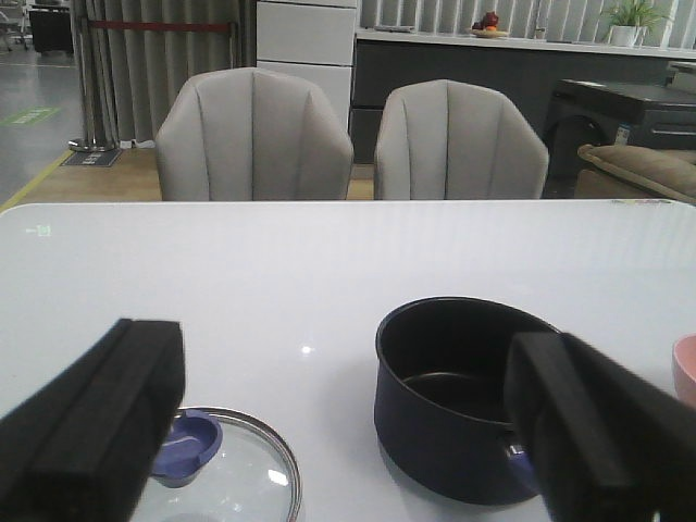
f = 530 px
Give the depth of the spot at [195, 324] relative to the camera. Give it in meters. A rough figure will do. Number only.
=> 0.59
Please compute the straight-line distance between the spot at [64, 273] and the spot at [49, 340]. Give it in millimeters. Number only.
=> 151
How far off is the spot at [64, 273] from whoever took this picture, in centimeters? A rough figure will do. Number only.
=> 68
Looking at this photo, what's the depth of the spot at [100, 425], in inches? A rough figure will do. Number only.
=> 3
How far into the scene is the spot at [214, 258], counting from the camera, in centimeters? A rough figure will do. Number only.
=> 74
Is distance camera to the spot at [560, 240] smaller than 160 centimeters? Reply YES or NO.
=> YES.
